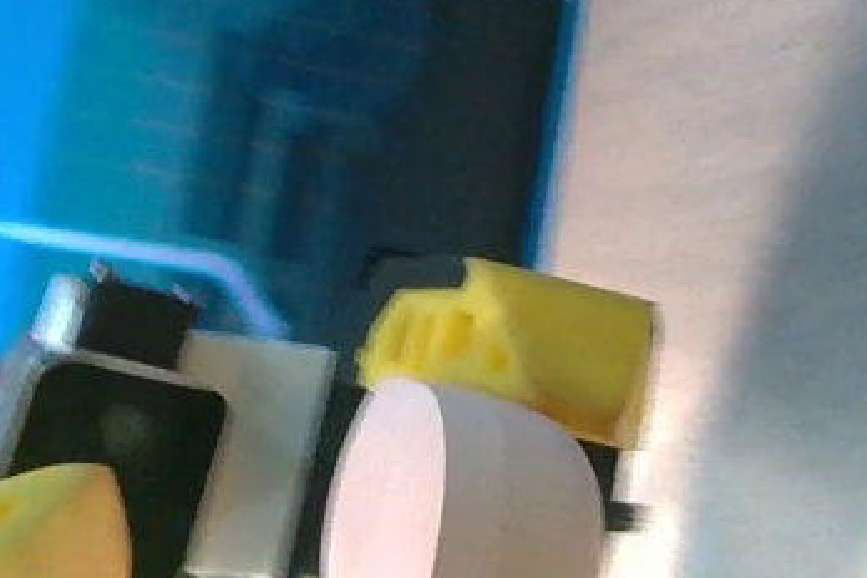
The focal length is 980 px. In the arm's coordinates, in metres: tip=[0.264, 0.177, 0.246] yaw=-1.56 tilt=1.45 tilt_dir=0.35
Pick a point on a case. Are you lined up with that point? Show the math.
Case: at (449, 541)
Where the gripper would land if it went straight down: right of the picture
Offset right in the picture ≈ -0.024 m
Offset up in the picture ≈ 0.006 m
Picture right, in the arm's axes = (cos(yaw), sin(yaw)) = (cos(-1.56), sin(-1.56)) = (0.011, -1.000)
Picture up, in the arm's axes = (-sin(yaw), cos(yaw)) = (1.000, 0.011)
Move = offset right × picture right + offset up × picture up = -0.024 × (0.011, -1.000) + 0.006 × (1.000, 0.011) = (0.006, 0.024) m
Goal = tip + move = (0.264, 0.177) + (0.006, 0.024) = (0.270, 0.201) m
Length of the move = √(0.006² + 0.024²) = 0.025 m
Lined up (within 0.02 m)? 0.025 ≥ 0.02, so no
